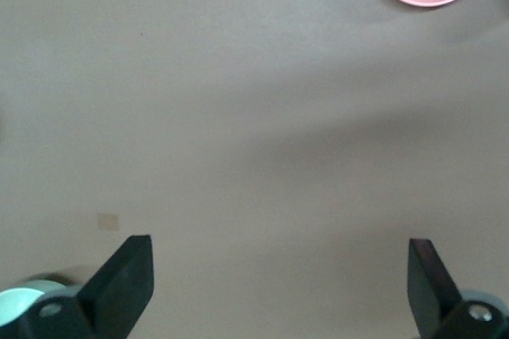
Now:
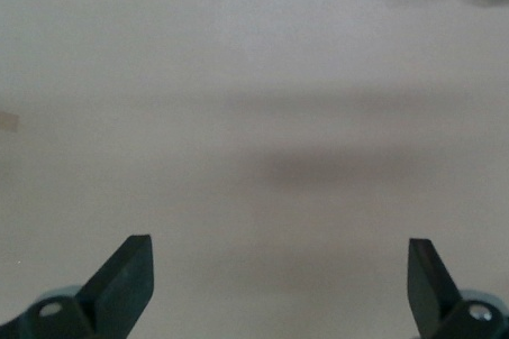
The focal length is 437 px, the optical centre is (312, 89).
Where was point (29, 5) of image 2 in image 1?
[107, 111]
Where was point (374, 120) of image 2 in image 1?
[452, 156]
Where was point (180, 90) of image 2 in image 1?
[260, 163]
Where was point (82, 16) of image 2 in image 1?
[157, 112]
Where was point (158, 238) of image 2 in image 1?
[266, 304]
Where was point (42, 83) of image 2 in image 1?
[132, 180]
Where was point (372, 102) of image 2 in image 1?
[447, 139]
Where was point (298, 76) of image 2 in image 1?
[370, 129]
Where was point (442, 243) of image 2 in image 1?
out of view
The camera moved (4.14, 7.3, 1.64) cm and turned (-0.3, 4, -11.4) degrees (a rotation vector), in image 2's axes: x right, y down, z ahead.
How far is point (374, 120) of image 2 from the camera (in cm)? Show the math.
In image 1: (452, 156)
Lens distortion: small
With the camera's turn undone = (452, 156) rotated by (0.3, -4, 11.4) degrees = (404, 175)
Parallax in y = 175 − 120 = 55 px
Pixels from centre = 175 − 89 = 86 px
Depth = (focal length × move down − pixels from centre × move ahead) ÷ parallax = (437 × 7.3 − 86 × 1.64) ÷ 55 = (3190.1 − 141.04) ÷ 55 = 3049.06 ÷ 55 = 55.4 cm
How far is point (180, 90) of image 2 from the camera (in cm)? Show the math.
In image 1: (260, 163)
Lens distortion: small
With the camera's turn undone = (260, 163) rotated by (0.3, -4, 11.4) degrees = (215, 147)
Parallax in y = 147 − 90 = 57 px
Pixels from centre = 147 − 89 = 58 px
Depth = (focal length × move down − pixels from centre × move ahead) ÷ parallax = (437 × 7.3 − 58 × 1.64) ÷ 57 = (3190.1 − 95.12) ÷ 57 = 3094.98 ÷ 57 = 54.3 cm
